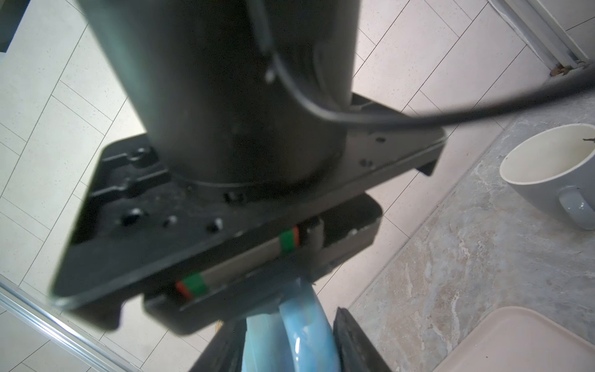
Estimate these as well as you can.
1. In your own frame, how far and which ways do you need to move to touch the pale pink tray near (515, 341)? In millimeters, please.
Approximately 265 millimeters to the right, 156 millimeters down and 80 millimeters forward.
